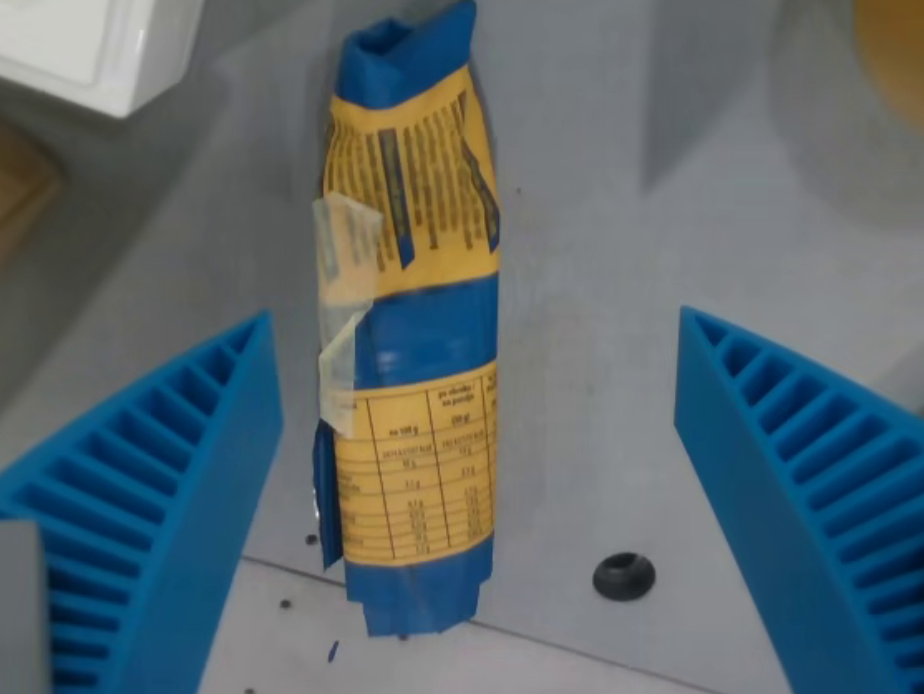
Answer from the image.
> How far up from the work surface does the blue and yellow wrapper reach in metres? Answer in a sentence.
Its top is 0.035 m up.
